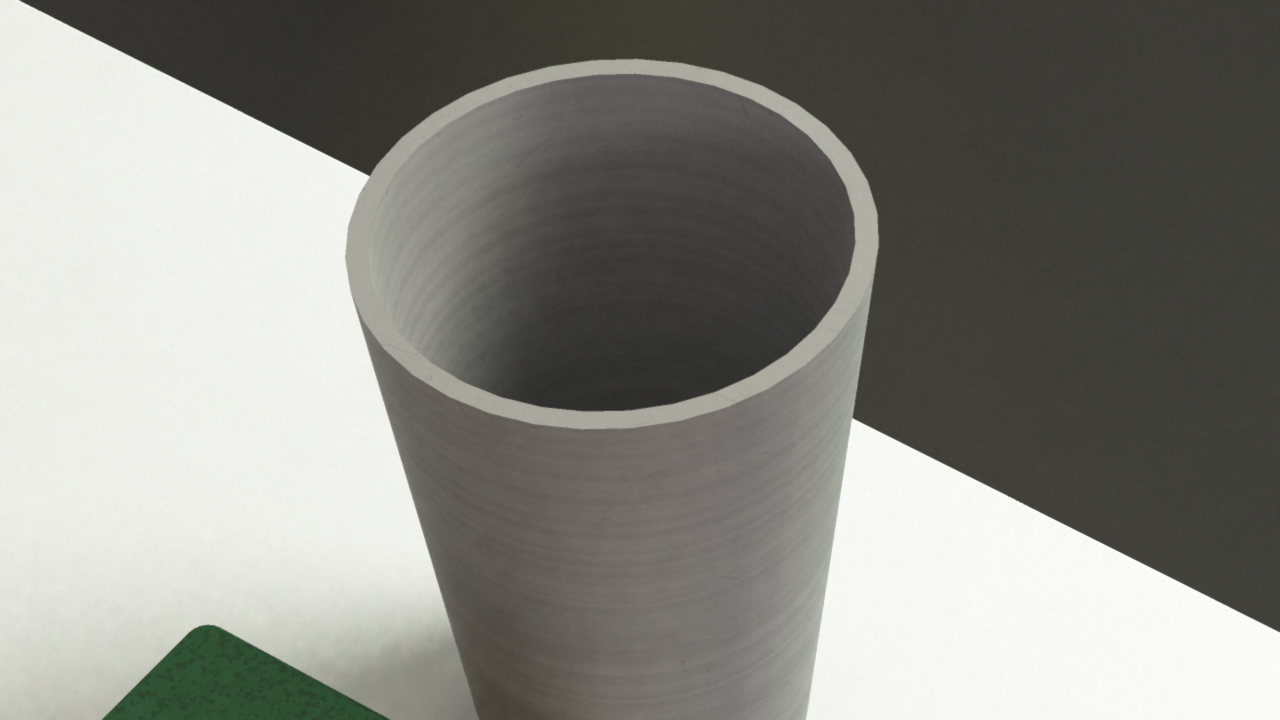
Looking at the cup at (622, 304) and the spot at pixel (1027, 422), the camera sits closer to the cup at (622, 304).
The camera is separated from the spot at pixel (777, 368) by 466 millimeters.
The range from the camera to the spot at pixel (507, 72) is 1581 millimeters.
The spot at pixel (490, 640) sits 510 millimeters from the camera.
